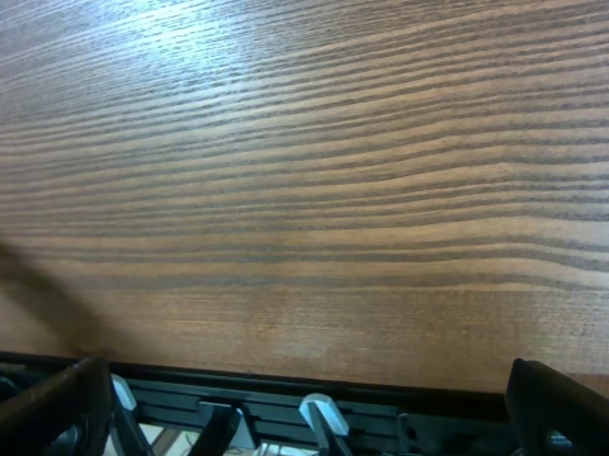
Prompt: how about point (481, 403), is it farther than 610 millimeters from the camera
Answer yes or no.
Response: No.

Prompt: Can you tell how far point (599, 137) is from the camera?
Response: 188 millimeters.

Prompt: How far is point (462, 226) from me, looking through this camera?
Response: 229 millimeters.

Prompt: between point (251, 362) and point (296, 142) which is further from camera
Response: Point (251, 362).

